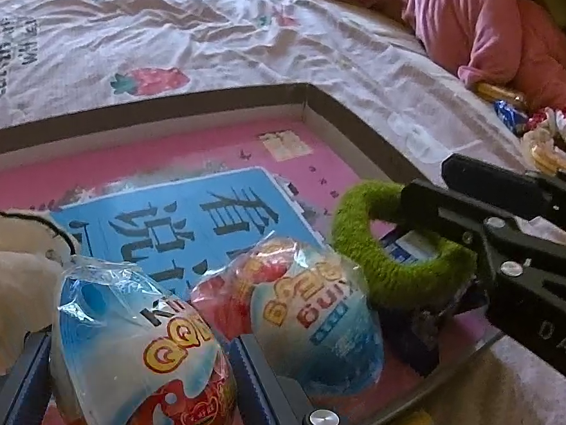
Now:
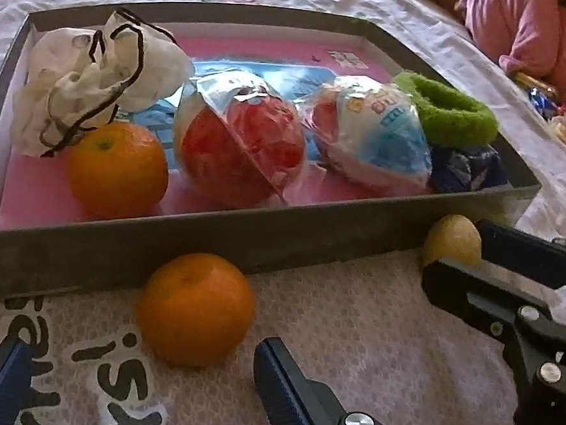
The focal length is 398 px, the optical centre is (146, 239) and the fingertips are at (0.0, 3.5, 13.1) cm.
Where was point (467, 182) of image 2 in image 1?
[434, 345]
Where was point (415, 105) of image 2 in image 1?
[364, 268]
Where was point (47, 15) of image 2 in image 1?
out of view
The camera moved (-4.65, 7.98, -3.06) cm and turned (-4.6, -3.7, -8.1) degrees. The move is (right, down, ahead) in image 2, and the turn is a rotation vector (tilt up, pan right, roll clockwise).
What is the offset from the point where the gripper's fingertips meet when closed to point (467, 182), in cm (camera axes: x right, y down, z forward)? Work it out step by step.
In image 1: (434, 345)
Lens distortion: too large to triangulate
Depth by eye: about 15.3 cm
Right of the camera: about 16.5 cm
Down from the camera: about -2.9 cm
Offset = (right, down, depth) - fingertips = (16.5, -2.9, 15.3) - (0.0, 3.5, 13.1) = (16.5, -6.4, 2.2) cm
Between the fingers? no
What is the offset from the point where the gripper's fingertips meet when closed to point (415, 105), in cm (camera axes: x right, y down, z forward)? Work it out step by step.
In image 1: (364, 268)
Lens distortion: too large to triangulate
Depth by eye: about 16.3 cm
Right of the camera: about 14.0 cm
Down from the camera: about -7.0 cm
Offset = (right, down, depth) - fingertips = (14.0, -7.0, 16.3) - (0.0, 3.5, 13.1) = (14.0, -10.5, 3.2) cm
Between the fingers? no
